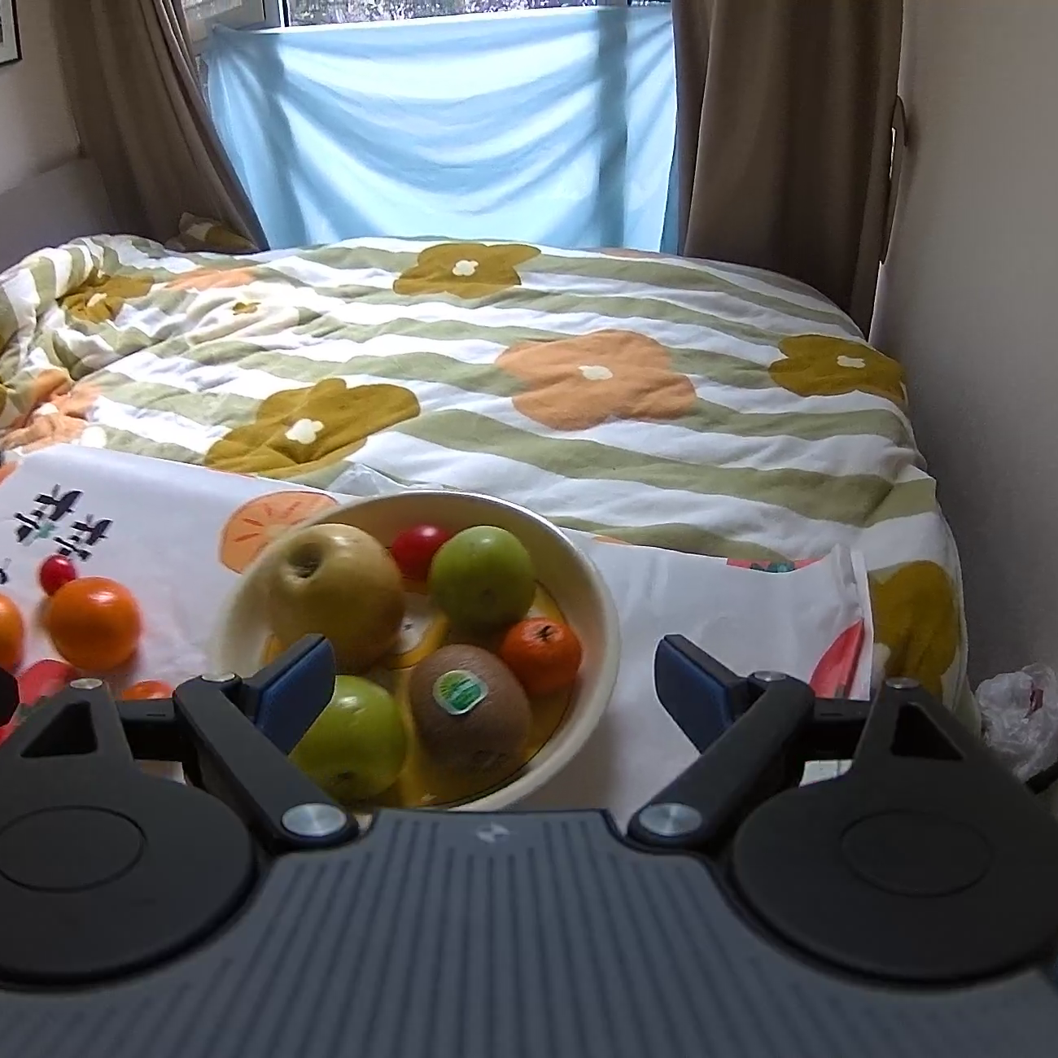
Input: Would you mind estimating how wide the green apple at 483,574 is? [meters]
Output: 0.052 m
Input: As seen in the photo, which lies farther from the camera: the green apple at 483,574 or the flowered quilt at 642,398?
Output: the flowered quilt
